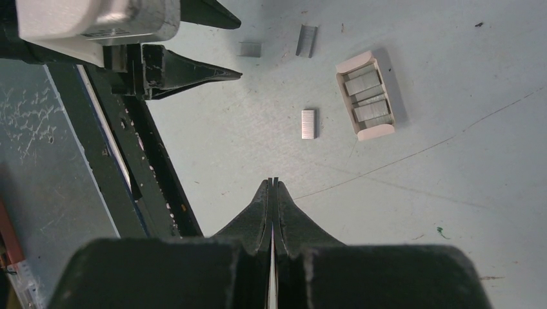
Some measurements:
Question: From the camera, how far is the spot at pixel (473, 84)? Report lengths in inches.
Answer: I'd estimate 7.8 in.

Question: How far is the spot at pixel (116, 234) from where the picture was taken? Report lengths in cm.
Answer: The depth is 41.1 cm.

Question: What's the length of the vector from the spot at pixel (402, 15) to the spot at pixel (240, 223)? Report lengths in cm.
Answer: roughly 20.6 cm

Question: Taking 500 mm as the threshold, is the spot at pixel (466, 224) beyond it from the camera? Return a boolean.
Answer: false

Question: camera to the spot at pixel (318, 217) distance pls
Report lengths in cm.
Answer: Roughly 27.1 cm.

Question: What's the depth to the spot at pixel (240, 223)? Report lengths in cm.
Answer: I'd say 8.8 cm.

